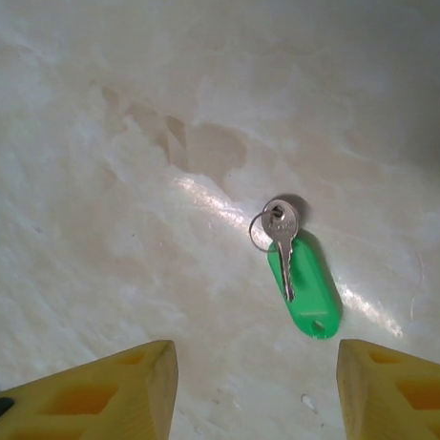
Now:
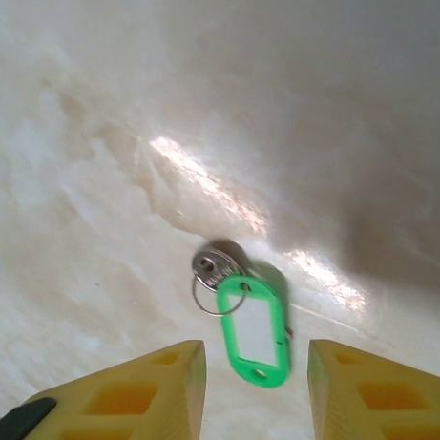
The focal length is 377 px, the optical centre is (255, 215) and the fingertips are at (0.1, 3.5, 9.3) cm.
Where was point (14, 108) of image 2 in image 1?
[72, 105]
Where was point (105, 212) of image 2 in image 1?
[135, 171]
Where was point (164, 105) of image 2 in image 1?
[171, 81]
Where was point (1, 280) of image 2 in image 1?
[62, 248]
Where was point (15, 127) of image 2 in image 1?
[72, 119]
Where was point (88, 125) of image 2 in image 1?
[121, 107]
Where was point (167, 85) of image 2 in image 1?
[171, 67]
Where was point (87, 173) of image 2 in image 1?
[122, 143]
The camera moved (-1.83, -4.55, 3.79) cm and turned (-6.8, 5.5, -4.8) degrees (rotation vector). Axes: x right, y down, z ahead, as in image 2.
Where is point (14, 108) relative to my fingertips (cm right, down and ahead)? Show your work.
Same point in image 1: (72, 105)
Lens distortion: small
Corrected for the turn = (72, 105) rotated by (6.8, -5.5, 4.8) degrees = (28, 28)
Parallax in y = 28 - 108 = -80 px
Pixels from centre = 28 - 215 = -187 px
Depth = (focal length · move down - pixels from centre · move ahead) / parallax = (377 · (-4.55) - (-187) · 3.79) / (-80) = (-1715.35 - (-708.73)) / (-80) = -1006.62 / (-80) = 12.6 cm
Right of the camera = (x - centre x) · depth / focal length = (14 - 255) · 12.6 / 377 = -8.1 cm
Down from the camera = (y - centre y) · depth / focal length = (108 - 215) · 12.6 / 377 = -3.6 cm
From the fingertips = (right, down, depth) - fingertips = (-8.1, -3.6, 12.6) - (0.1, 3.5, 9.3) = (-8.2, -7.1, 3.3) cm
If I closed now, would that point be between the fingertips? no
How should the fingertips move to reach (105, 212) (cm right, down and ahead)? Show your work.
Same point in image 1: (135, 171)
Lens distortion: small
Corrected for the turn = (135, 171) rotated by (6.8, -5.5, 4.8) degrees = (97, 110)
Parallax in y = 110 - 212 = -102 px
Pixels from centre = 110 - 215 = -105 px
Depth = (focal length · move down - pixels from centre · move ahead) / parallax = (377 · (-4.55) - (-105) · 3.79) / (-102) = (-1715.35 - (-397.95)) / (-102) = -1317.4 / (-102) = 12.9 cm
Right of the camera = (x - centre x) · depth / focal length = (105 - 255) · 12.9 / 377 = -5.1 cm
Down from the camera = (y - centre y) · depth / focal length = (212 - 215) · 12.9 / 377 = -0.1 cm
From the fingertips = (right, down, depth) - fingertips = (-5.1, -0.1, 12.9) - (0.1, 3.5, 9.3) = (-5.2, -3.6, 3.6) cm
If I closed now, would that point be between the fingertips? no
